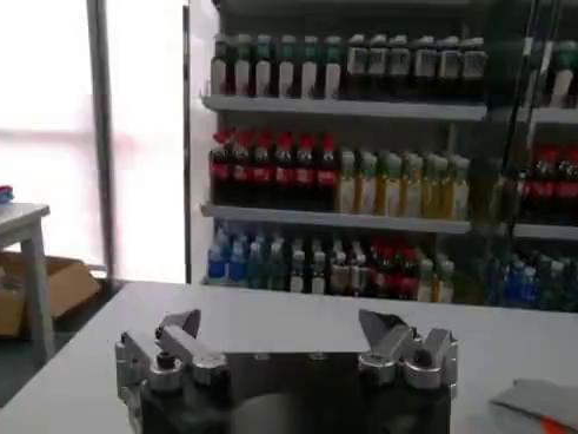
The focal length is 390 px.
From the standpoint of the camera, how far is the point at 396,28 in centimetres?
145.3

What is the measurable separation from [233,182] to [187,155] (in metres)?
0.202

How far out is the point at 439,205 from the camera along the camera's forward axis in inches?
51.72

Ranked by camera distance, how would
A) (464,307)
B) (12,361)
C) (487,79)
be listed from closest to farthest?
1. (464,307)
2. (487,79)
3. (12,361)

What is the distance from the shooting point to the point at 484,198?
48.71 inches

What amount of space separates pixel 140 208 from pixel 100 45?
0.808 m

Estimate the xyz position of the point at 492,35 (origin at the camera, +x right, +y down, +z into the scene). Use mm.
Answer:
(617, -550, 1233)

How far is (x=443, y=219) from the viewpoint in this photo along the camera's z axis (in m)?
1.311

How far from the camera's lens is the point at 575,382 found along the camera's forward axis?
0.419 metres

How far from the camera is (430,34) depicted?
146.4 cm

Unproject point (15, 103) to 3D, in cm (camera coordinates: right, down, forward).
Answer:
(-141.7, -59.0, 190.3)

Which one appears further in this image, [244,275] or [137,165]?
[137,165]

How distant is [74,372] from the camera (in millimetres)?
363

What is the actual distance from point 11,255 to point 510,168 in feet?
7.685

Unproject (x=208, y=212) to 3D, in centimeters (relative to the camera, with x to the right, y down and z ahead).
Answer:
(-27.6, -1.4, 131.8)

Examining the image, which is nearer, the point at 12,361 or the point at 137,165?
the point at 12,361

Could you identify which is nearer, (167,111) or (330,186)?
(330,186)

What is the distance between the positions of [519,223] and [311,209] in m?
0.657

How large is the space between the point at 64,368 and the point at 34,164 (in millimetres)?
2027

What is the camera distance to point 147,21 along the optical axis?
178.4 cm

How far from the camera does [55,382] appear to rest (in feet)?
1.135

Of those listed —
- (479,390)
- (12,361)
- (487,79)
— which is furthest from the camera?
(12,361)

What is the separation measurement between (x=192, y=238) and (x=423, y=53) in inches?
36.54
